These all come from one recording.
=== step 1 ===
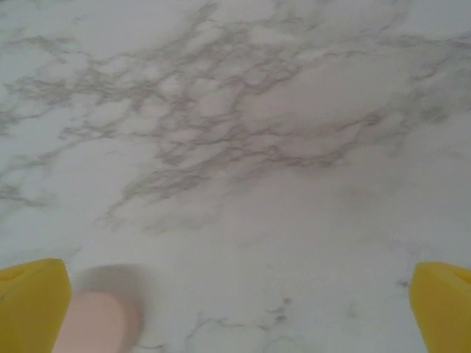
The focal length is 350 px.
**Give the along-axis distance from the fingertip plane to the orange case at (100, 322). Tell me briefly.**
6.3cm ahead.

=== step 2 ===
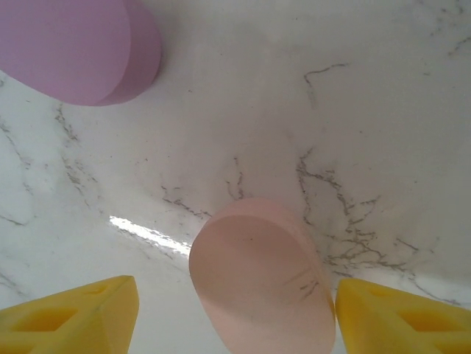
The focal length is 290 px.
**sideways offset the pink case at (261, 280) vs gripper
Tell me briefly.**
From here, 0.7cm right.

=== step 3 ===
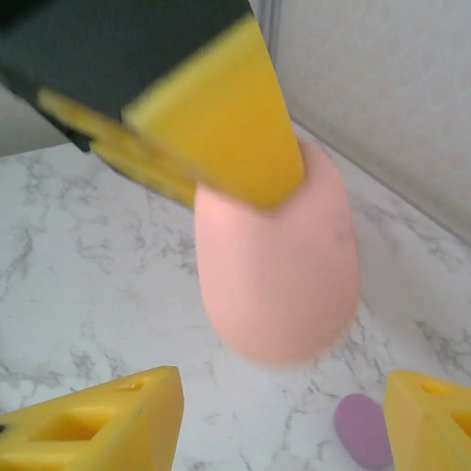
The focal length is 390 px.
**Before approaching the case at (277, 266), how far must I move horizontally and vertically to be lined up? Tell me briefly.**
Just 0.2cm left and 2.8cm up.

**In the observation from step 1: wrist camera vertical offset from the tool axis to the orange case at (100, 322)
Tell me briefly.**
You need 10.8cm down.

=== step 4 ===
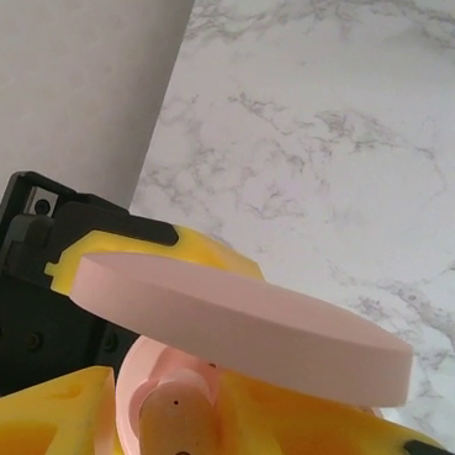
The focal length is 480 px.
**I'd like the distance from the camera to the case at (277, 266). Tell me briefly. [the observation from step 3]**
8.8cm.

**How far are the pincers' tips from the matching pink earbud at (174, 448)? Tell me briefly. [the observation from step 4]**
1.3cm in a straight line.

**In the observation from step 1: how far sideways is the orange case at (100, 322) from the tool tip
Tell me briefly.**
Looks like 8.1cm left.

